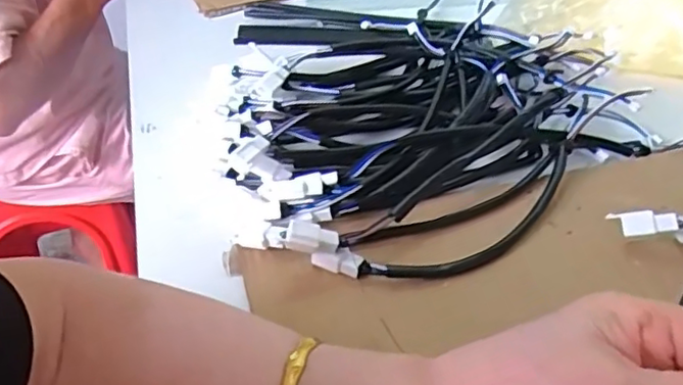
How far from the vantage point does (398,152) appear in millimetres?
465

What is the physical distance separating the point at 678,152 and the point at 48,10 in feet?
2.371

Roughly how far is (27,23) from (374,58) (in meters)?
0.487

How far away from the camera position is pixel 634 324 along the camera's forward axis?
0.248 m

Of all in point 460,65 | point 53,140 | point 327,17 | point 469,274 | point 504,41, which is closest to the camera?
point 469,274

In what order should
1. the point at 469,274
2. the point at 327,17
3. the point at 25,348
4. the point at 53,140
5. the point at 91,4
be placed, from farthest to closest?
1. the point at 53,140
2. the point at 91,4
3. the point at 327,17
4. the point at 469,274
5. the point at 25,348

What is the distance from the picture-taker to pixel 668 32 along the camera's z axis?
0.603m

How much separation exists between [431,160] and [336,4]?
1.193 ft

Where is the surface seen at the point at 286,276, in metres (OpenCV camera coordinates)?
(-0.034, 0.051, 0.395)

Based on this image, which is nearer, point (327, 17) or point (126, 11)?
point (327, 17)

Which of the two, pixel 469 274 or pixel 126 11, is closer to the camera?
pixel 469 274

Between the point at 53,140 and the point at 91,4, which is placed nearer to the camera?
the point at 91,4

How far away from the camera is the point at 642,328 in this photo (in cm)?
24.7

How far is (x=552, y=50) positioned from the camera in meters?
0.596

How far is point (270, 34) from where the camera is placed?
699 mm

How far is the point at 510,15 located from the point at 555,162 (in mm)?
260

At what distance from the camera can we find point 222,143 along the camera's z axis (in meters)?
0.474

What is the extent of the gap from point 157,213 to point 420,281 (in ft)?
0.645

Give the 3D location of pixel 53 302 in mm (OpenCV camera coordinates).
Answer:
(-121, 46, 266)

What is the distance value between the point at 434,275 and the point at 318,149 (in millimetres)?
142

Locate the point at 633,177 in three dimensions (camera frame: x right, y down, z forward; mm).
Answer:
(213, -12, 484)

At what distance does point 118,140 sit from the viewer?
1.004m

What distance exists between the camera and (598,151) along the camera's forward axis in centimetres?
50.0
